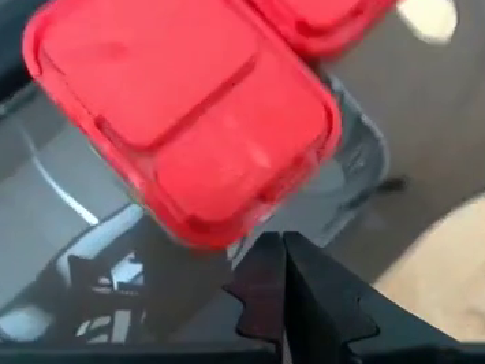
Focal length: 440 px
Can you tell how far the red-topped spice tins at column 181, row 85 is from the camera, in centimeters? Approx. 9.3 cm.
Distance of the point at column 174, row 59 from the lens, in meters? Approx. 0.093 m.
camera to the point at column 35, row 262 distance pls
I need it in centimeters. Approx. 16.2 cm.
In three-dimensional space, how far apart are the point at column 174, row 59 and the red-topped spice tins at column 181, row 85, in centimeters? Approx. 0.6 cm.
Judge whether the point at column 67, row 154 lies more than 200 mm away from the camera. No.
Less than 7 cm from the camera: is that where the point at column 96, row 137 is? No.
